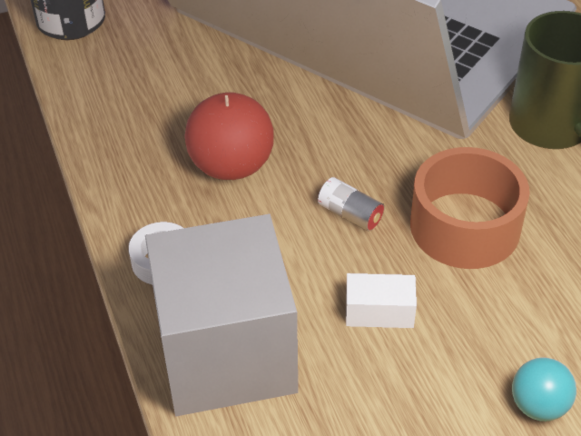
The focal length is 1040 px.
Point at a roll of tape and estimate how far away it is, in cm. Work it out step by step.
Location: (472, 180)
Endpoints: (456, 266), (479, 148)
Apparent size = sqrt((479 - 456)**2 + (266 - 148)**2) = 120 px
Physical size ~ 10.1 cm
Distance = focal length * physical size / apparent size = 1040 * 10.1 / 120 = 87.5 cm
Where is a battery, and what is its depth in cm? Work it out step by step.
Location: (350, 203)
Endpoints: (322, 188), (380, 219)
Apparent size = sqrt((380 - 322)**2 + (219 - 188)**2) = 66 px
Physical size ~ 5.4 cm
Distance = focal length * physical size / apparent size = 1040 * 5.4 / 66 = 85.1 cm
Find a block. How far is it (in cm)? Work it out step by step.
Location: (380, 301)
Endpoints: (347, 299), (415, 301)
Apparent size = sqrt((415 - 347)**2 + (301 - 299)**2) = 68 px
Physical size ~ 5.1 cm
Distance = focal length * physical size / apparent size = 1040 * 5.1 / 68 = 78.0 cm
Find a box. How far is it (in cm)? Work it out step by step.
Location: (224, 313)
Endpoints: (211, 223), (242, 403)
Apparent size = sqrt((242 - 211)**2 + (403 - 223)**2) = 183 px
Physical size ~ 13.2 cm
Distance = focal length * physical size / apparent size = 1040 * 13.2 / 183 = 75.0 cm
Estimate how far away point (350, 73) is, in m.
0.948
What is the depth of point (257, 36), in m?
1.004
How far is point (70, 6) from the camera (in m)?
1.008
